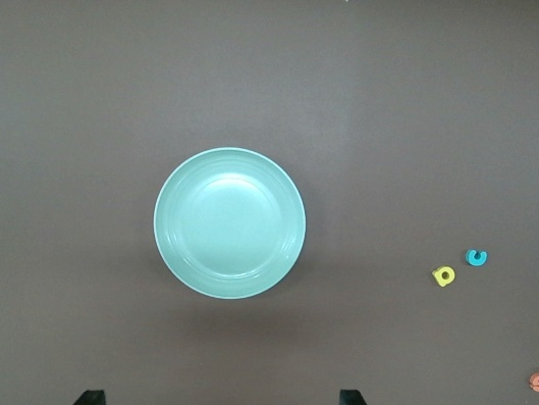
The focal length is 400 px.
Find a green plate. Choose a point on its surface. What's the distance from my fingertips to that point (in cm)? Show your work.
Where the fingertips would meet: pixel (223, 398), depth ≈ 16.4 cm
Green plate: pixel (228, 223), depth ≈ 53.3 cm
Ahead = object depth - fingertip depth = 53.3 - 16.4 = 36.9 cm
Right of the fingertips ≈ -1.7 cm
Down from the fingertips ≈ -9.6 cm
Straight-line distance = √(ahead² + right² + down²) = √(36.9² + (-1.7)² + (-9.6)²) = 38.2 cm
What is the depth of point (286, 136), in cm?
51.8
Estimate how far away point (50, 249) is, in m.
0.549
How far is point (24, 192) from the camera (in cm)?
53.6
